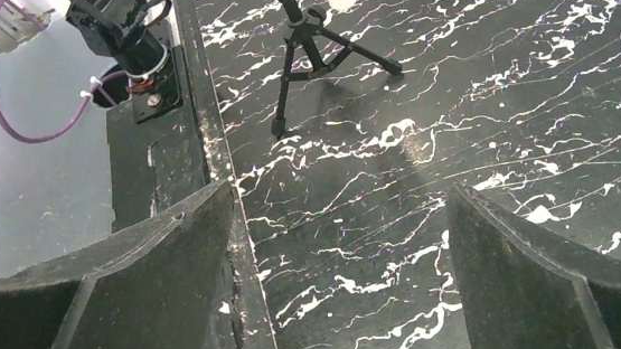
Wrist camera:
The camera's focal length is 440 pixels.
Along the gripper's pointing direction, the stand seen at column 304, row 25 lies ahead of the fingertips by 11.9in.
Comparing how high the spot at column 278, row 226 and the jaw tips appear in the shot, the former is lower.
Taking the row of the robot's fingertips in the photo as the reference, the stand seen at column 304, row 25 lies above it.
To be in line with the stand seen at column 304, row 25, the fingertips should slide 1.5in left.
